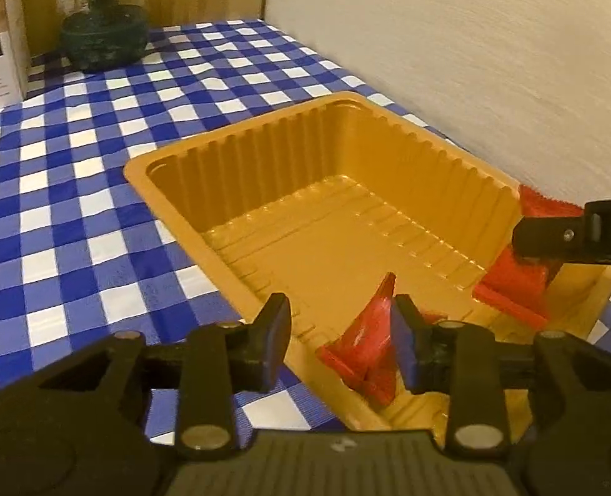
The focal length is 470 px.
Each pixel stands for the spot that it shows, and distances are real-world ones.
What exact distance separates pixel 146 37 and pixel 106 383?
1.862 feet

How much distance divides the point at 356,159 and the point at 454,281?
0.136 meters

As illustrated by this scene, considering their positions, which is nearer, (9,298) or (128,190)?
(9,298)

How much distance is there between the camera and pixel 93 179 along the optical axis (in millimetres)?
367

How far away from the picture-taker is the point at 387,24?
1.587 ft

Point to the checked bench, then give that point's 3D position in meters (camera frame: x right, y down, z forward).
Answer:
(42, 169), at (-0.241, -0.064, 0.372)

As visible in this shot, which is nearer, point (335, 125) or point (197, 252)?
point (197, 252)

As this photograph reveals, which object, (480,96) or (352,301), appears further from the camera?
(480,96)

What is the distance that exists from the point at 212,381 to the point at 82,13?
1.769 ft

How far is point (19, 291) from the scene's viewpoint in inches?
10.86

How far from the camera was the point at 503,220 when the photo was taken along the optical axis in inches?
11.96

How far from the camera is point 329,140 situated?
1.241 ft

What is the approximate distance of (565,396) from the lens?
0.220 ft

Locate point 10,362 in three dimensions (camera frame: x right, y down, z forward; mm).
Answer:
(-179, 74, 237)

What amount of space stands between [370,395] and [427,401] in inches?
1.35

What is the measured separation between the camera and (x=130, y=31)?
50.5 centimetres

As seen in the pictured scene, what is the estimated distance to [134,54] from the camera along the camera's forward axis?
0.528 m

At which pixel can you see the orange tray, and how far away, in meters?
[205, 169], 0.313 meters

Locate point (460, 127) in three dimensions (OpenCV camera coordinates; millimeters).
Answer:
(158, -122, 448)
